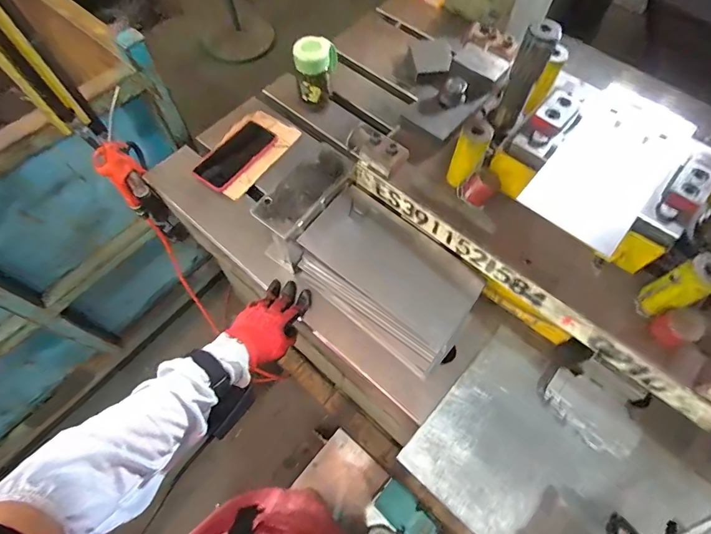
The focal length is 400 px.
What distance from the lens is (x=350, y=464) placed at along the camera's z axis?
1.297 metres

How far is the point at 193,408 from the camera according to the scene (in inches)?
17.31

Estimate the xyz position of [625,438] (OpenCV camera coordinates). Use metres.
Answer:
(0.368, 0.233, 0.546)

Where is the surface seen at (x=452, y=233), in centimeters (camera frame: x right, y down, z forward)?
(14.0, -4.8, 57.7)

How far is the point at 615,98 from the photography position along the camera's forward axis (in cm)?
55.3

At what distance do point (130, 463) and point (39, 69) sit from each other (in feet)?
1.859

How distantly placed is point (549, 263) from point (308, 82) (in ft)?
1.834

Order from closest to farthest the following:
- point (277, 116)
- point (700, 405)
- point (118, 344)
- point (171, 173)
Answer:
point (700, 405) → point (171, 173) → point (277, 116) → point (118, 344)

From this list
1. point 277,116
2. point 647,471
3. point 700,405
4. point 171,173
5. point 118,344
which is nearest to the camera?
point 700,405

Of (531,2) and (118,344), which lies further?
(118,344)

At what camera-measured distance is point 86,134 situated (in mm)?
772

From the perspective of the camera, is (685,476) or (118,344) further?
(118,344)

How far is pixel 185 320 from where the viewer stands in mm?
1716

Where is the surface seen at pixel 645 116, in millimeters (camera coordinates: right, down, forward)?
(388, -201, 537)

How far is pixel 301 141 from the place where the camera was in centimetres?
81.0

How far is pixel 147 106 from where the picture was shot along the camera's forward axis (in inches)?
39.97

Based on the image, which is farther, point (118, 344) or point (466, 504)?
point (118, 344)

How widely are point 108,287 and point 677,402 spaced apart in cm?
139.6

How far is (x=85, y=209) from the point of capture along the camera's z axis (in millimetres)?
1045

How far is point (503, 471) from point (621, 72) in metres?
1.266

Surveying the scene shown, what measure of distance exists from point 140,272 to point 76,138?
0.558m

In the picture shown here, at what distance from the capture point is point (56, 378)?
1.300m

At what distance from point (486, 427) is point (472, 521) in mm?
120
